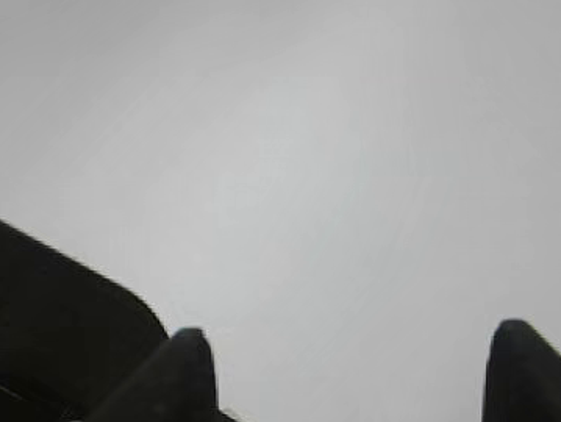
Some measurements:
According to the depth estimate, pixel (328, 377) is 12 inches from the camera.
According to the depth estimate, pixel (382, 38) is 14 inches from the camera.
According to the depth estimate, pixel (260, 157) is 14 inches from the camera.
